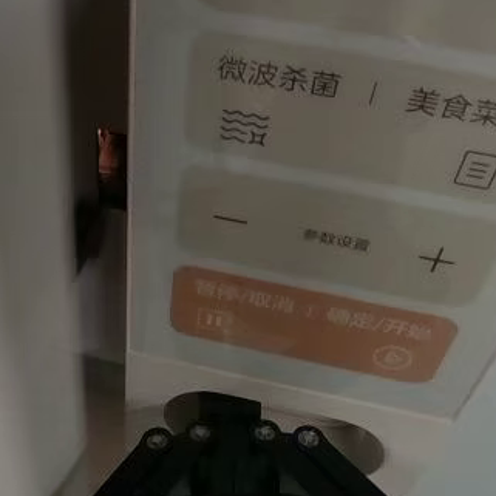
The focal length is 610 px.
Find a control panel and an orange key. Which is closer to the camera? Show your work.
Control panel: pixel (353, 98), depth ~ 9.6 cm
Orange key: pixel (314, 323), depth ~ 12.9 cm
Comparison: 9.6 < 12.9
Answer: control panel
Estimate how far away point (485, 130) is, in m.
0.09
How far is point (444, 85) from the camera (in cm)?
9.1
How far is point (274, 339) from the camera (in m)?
0.14
